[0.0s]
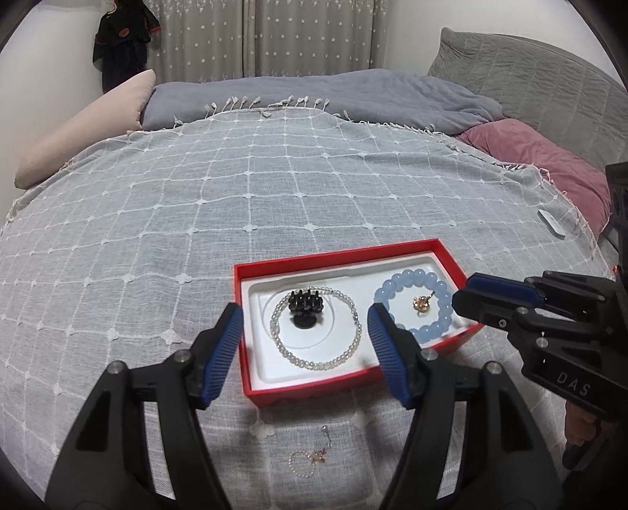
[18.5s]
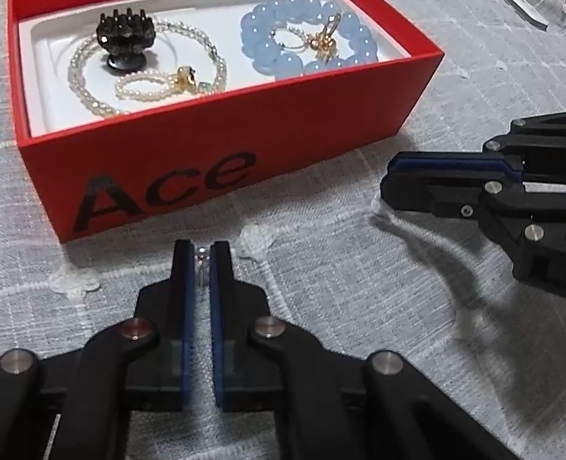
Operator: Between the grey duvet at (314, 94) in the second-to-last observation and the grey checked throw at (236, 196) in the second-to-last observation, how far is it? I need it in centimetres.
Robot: 58.1 cm
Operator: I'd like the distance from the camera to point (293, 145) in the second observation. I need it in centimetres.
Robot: 14.9 cm
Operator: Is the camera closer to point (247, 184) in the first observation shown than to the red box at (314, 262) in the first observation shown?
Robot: no
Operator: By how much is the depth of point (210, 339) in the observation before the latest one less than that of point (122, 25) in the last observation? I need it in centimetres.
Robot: 3.3 cm
